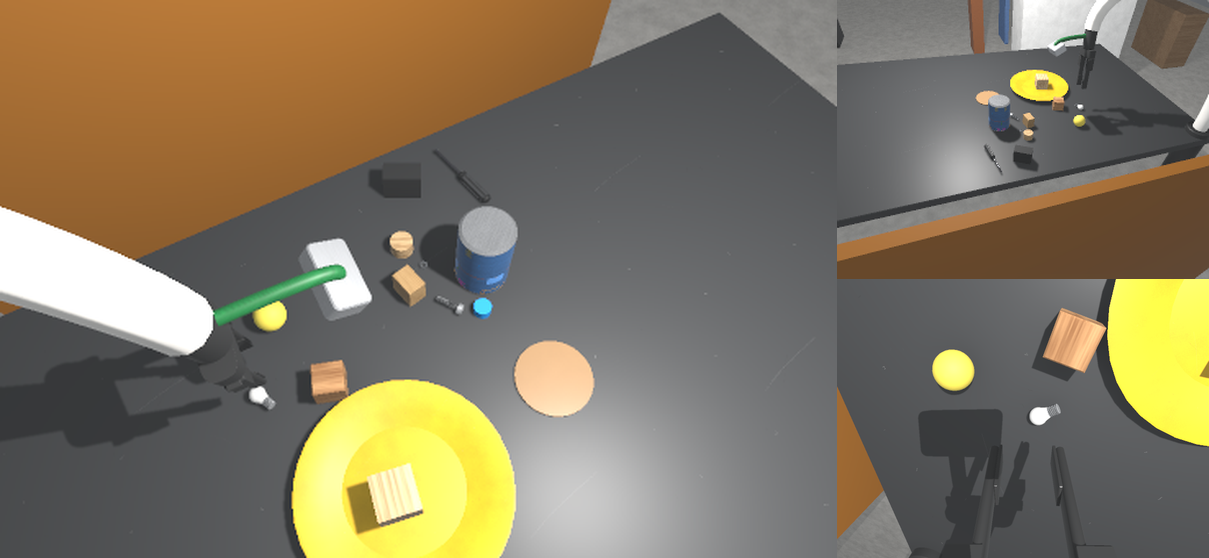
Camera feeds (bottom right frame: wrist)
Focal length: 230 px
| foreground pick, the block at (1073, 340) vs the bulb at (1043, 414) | block |
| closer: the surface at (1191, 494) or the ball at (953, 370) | ball at (953, 370) |
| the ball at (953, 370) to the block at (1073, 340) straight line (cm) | 12 |
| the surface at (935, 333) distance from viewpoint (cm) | 25 |
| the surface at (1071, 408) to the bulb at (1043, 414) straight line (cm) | 4 |
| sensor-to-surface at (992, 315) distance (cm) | 23 |
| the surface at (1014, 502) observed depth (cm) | 35 |
